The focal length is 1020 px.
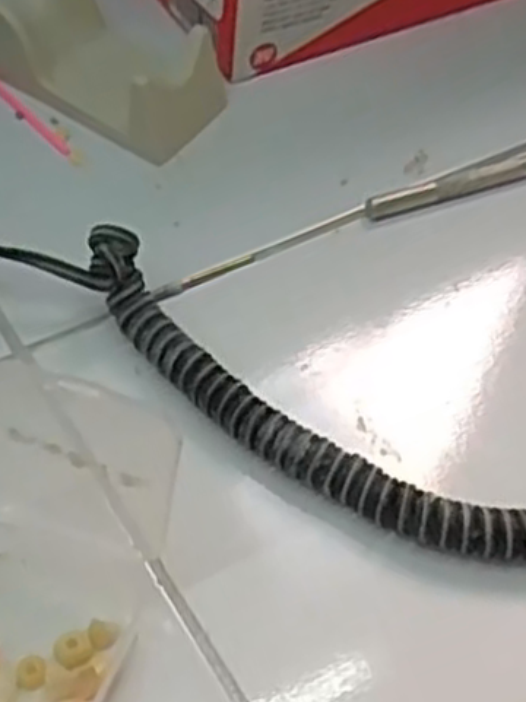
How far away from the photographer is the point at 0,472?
0.929 feet

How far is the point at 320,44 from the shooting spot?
0.45 meters

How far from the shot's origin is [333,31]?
0.44 meters

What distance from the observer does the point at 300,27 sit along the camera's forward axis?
16.97 inches

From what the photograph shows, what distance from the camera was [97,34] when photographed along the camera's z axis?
17.13 inches

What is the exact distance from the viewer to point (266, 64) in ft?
1.43

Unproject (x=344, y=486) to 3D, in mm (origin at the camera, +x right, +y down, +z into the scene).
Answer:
(25, 42, 311)

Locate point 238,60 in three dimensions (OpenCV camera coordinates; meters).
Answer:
(-0.010, -0.118, 0.430)

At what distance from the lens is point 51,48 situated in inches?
16.64

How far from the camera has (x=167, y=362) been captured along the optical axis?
334mm

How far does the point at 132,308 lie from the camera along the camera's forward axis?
343 millimetres

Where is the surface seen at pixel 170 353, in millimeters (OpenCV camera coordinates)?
(-31, 1, 334)
